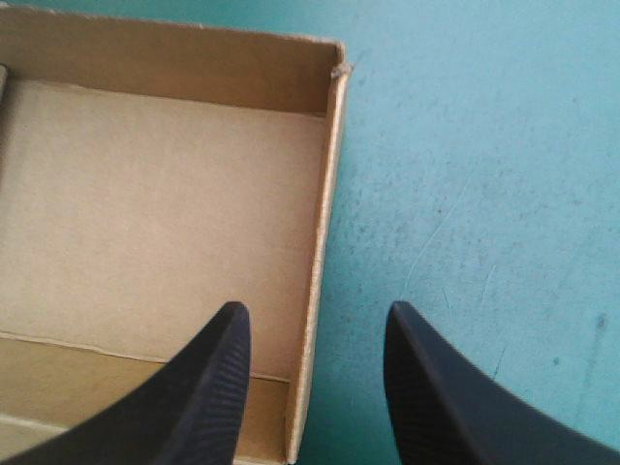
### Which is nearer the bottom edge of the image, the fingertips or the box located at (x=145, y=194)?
the fingertips

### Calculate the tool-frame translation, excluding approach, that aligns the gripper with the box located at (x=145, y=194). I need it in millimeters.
left by 111, down by 31

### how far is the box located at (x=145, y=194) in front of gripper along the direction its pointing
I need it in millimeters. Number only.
202

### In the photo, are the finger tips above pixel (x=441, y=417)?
yes

